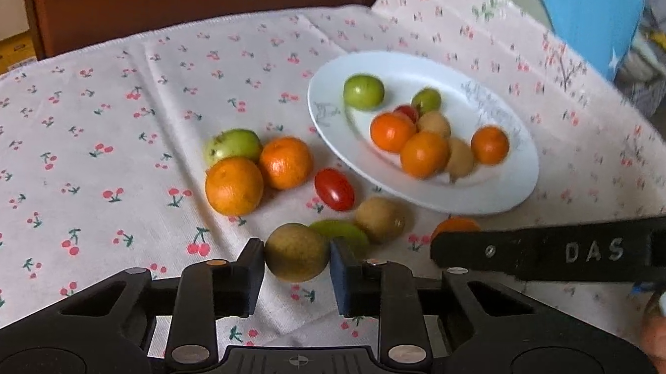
(1) Using top-left origin pixel coordinates, which of the brown round fruit at pixel 296,251 or the red tomato at pixel 334,188 has the maximum vertical coordinate?
Solution: The brown round fruit
(2) If the brown round fruit at pixel 296,251 and the red tomato at pixel 334,188 swapped places, would the brown round fruit at pixel 296,251 end up farther from the camera than it is now?
Solution: Yes
